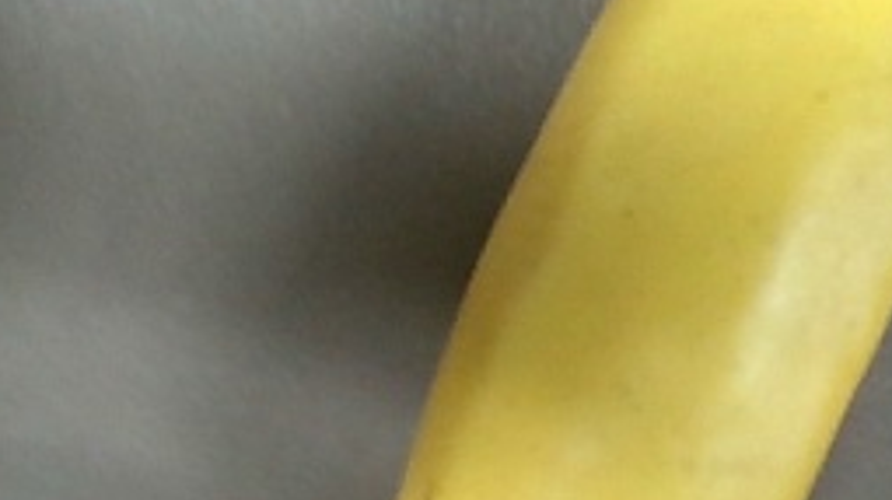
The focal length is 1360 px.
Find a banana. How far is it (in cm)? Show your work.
Pixel: (771, 110)
Edges: (453, 336), (825, 460)
Span in the image = sqrt((825 - 453)^2 + (460 - 336)^2) = 392 px
Actual span ≈ 3.4 cm
Distance = focal length * actual span / span in the image = 1360 * 3.4 / 392 = 11.8 cm
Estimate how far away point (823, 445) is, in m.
0.120
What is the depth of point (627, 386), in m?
0.112
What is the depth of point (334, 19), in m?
0.140
